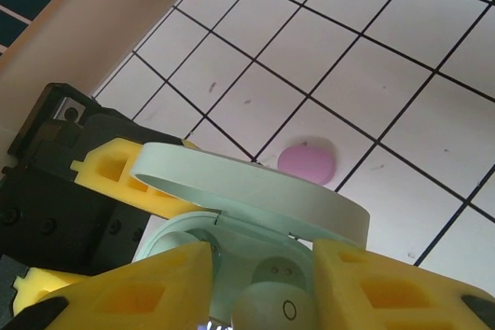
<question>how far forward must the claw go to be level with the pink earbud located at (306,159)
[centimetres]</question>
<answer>28.1</answer>
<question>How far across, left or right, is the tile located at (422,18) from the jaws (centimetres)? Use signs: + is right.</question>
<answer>19.2</answer>
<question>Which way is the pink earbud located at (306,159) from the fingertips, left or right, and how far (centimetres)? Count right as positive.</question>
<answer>5.5</answer>
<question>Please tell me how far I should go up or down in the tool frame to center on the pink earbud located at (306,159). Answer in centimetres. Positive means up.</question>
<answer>-14.7</answer>
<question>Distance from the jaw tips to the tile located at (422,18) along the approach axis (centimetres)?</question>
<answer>36.8</answer>
